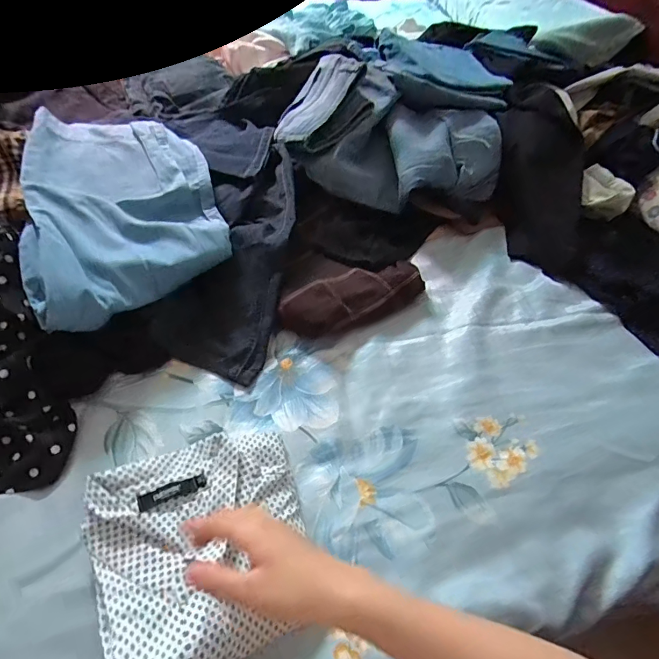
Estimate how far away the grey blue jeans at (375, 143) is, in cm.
77.5
